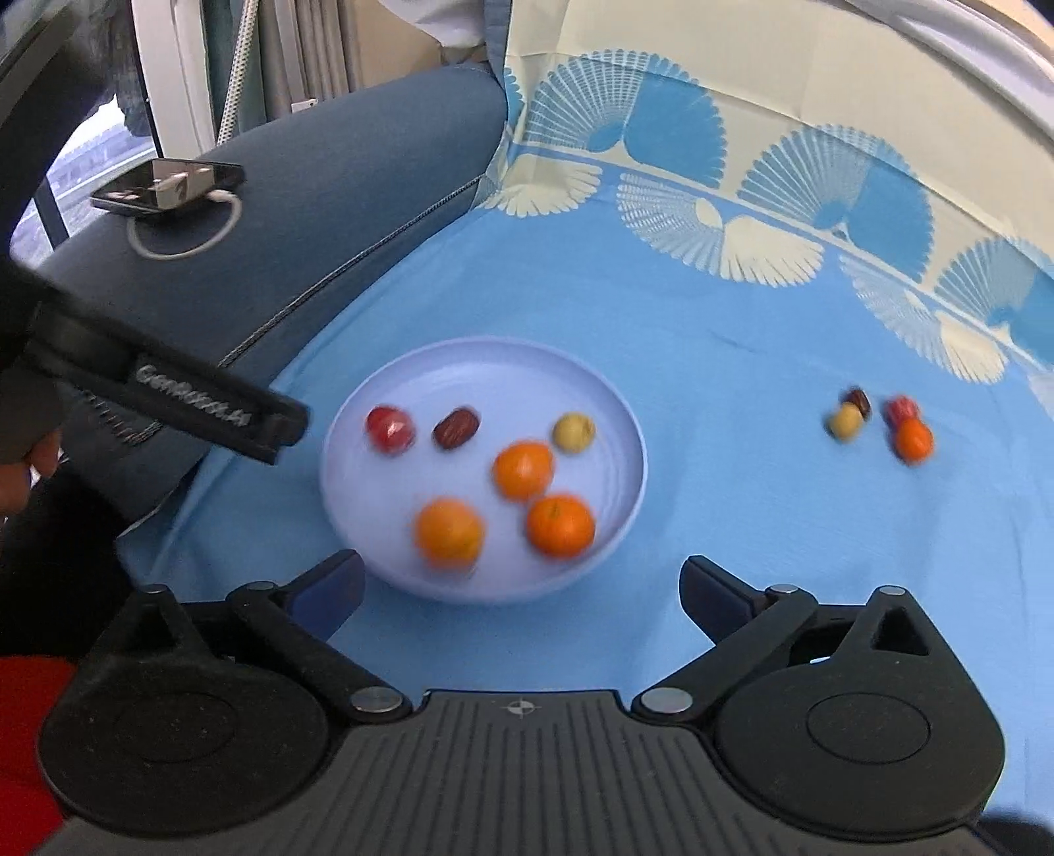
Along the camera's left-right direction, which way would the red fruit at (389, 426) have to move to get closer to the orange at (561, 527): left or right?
Right

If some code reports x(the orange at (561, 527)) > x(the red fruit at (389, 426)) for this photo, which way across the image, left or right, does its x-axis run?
Right

